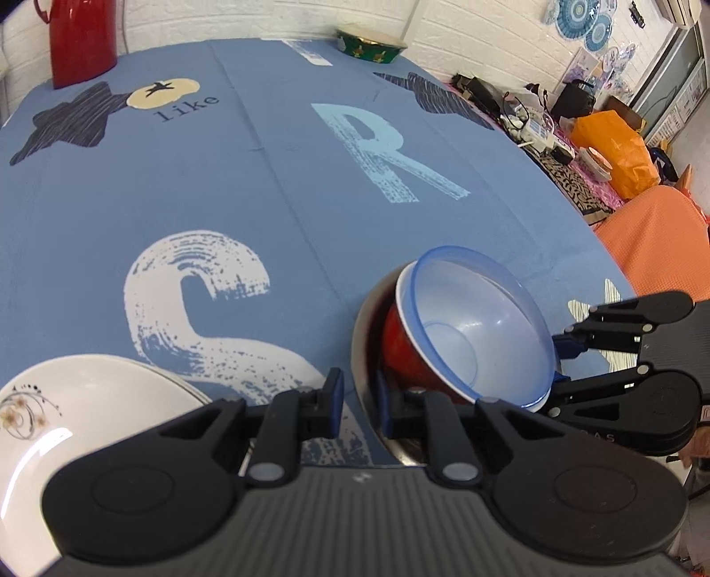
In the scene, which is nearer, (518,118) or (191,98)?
(191,98)

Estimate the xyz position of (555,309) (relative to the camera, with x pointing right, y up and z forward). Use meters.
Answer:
(0.191, -0.015, 0.297)

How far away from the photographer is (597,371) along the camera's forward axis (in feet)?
0.888

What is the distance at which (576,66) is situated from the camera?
3.156ft

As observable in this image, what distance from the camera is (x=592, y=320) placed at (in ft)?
0.666

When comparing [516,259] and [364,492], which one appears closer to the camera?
[364,492]

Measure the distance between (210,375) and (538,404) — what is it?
18.3cm

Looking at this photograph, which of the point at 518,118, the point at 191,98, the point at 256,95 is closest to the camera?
the point at 191,98

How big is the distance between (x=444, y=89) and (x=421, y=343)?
2.129 feet

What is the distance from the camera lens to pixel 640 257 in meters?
0.647

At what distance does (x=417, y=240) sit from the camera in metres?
0.285

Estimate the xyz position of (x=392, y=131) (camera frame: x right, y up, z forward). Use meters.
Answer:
(0.032, 0.209, 0.388)

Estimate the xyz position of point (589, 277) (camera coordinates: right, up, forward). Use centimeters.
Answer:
(28.8, 2.3, 35.8)

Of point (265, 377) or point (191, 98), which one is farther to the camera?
point (191, 98)

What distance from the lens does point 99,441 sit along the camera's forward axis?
120 millimetres

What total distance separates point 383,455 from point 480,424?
11.4 cm

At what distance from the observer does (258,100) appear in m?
0.352

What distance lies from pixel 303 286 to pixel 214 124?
0.234 meters

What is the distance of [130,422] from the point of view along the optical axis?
12.7 cm

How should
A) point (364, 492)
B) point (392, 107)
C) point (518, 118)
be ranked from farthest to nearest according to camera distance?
1. point (518, 118)
2. point (392, 107)
3. point (364, 492)

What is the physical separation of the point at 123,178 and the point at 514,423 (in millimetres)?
333

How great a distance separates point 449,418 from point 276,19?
79.0 cm

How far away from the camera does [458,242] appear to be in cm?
30.2
